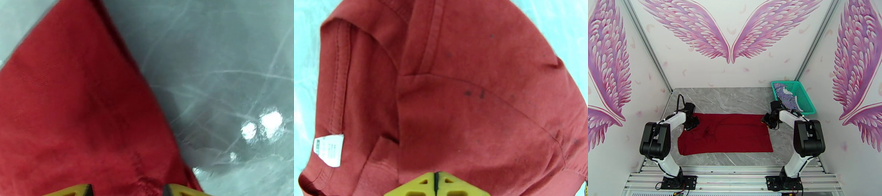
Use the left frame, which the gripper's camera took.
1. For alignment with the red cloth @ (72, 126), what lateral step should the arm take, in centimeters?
Left: 3.1 centimeters
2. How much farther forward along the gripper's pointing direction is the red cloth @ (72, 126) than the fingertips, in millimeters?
28 millimeters
